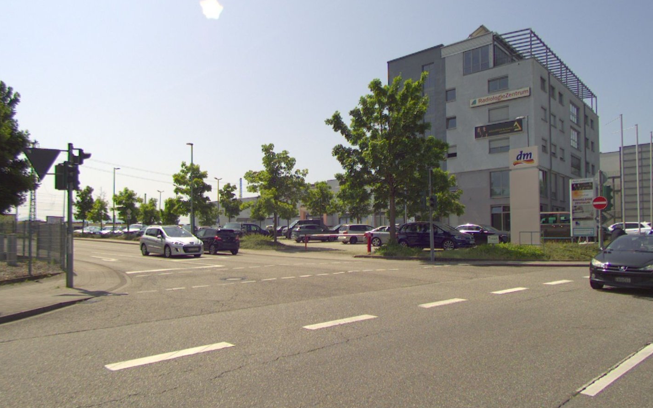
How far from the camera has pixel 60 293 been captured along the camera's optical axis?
939 cm

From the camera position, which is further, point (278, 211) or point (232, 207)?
point (232, 207)

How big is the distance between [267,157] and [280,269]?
655 inches

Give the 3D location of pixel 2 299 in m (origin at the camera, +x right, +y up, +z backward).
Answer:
(-5.91, -1.67, -7.85)

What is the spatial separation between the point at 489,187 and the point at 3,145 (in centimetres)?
4015

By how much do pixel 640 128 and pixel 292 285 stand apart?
26.9 meters

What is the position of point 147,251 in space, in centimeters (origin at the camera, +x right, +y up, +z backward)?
(-936, -239, -2313)

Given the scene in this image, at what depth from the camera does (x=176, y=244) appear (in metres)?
21.1

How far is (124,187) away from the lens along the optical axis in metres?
45.5

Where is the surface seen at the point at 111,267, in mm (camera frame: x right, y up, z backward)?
(-8080, -2266, -16536)

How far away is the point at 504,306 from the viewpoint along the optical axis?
8.69 metres

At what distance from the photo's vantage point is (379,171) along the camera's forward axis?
23626 millimetres

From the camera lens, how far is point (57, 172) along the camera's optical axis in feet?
35.5

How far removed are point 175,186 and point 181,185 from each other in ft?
2.31

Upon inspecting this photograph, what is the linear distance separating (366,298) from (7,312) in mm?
6366

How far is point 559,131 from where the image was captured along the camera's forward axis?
48943 mm

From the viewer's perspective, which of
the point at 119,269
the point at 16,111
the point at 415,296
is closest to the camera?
the point at 415,296

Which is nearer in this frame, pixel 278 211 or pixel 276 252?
pixel 276 252

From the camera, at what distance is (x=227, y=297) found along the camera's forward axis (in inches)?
366

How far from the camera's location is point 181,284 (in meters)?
11.3

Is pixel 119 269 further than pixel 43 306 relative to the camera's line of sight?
Yes

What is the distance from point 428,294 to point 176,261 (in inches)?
479

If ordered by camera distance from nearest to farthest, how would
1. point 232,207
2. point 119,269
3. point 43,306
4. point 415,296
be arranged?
point 43,306 → point 415,296 → point 119,269 → point 232,207
